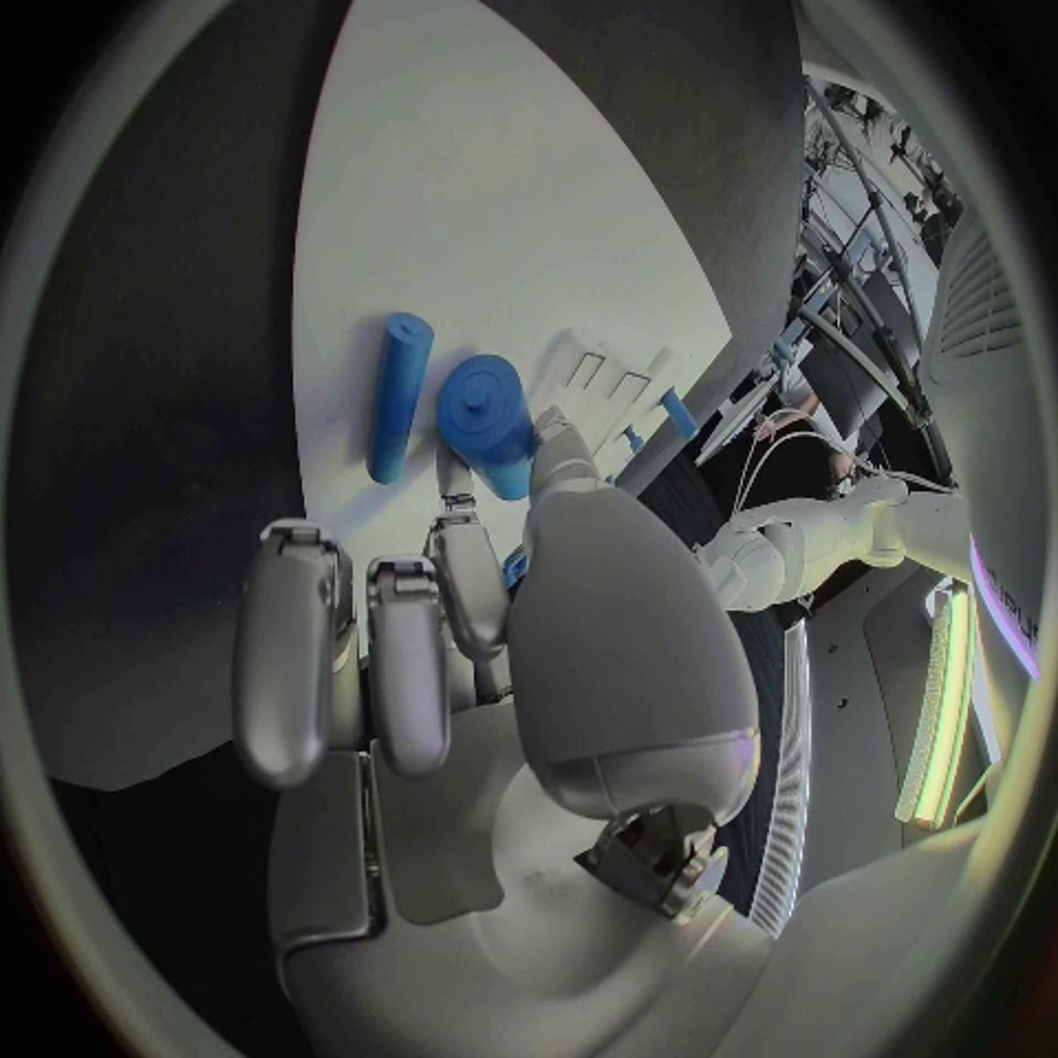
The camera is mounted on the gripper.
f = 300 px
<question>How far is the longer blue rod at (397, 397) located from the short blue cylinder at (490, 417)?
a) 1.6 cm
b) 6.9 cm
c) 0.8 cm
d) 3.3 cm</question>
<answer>d</answer>
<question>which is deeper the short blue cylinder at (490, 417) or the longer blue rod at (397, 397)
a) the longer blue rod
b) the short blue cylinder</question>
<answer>b</answer>
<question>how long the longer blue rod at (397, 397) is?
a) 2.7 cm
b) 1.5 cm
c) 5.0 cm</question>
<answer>c</answer>
